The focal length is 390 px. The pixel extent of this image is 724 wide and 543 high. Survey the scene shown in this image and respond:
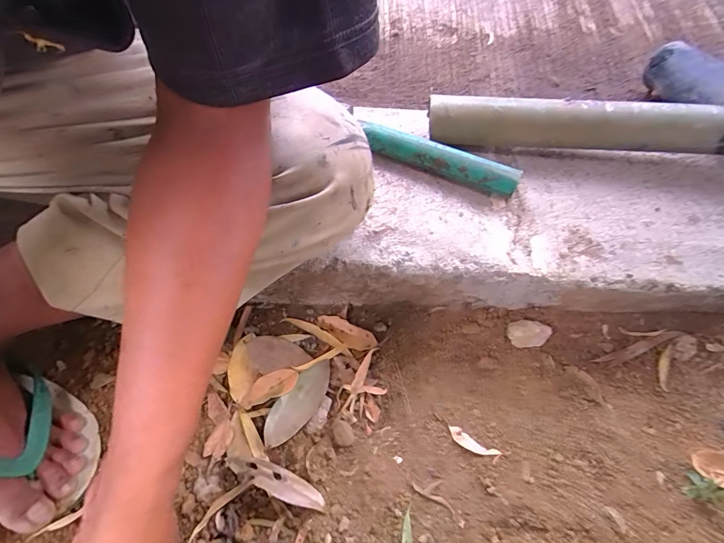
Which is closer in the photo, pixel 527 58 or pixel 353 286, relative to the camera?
pixel 353 286

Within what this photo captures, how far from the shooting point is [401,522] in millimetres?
394

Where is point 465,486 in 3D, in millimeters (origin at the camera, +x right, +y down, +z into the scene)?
(111, 231, 412)

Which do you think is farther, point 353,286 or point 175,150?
point 353,286

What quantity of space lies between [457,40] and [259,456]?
28.73 inches

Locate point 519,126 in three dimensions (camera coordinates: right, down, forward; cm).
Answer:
(18.0, -16.6, 44.1)

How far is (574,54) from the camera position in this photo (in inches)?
27.75

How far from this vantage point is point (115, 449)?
0.236 metres

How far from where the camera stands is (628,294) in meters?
0.427

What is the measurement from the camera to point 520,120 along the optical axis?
43.7 centimetres

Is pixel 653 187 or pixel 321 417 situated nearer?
pixel 321 417

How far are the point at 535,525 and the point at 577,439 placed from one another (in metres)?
0.102

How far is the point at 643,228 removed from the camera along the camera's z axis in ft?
1.480

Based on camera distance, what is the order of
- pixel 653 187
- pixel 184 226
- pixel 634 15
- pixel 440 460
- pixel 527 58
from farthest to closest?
1. pixel 634 15
2. pixel 527 58
3. pixel 653 187
4. pixel 440 460
5. pixel 184 226

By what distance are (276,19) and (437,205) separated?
28.5cm

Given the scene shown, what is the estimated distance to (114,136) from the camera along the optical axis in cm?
29.6

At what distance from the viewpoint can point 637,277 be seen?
1.364 ft

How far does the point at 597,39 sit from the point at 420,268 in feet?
2.168

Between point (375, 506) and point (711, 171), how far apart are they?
604 millimetres

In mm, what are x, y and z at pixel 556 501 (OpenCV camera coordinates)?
(202, 239, 401)

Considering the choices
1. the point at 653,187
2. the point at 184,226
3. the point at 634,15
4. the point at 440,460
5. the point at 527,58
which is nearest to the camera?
the point at 184,226

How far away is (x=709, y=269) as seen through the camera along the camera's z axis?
427mm

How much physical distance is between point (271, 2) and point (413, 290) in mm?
319
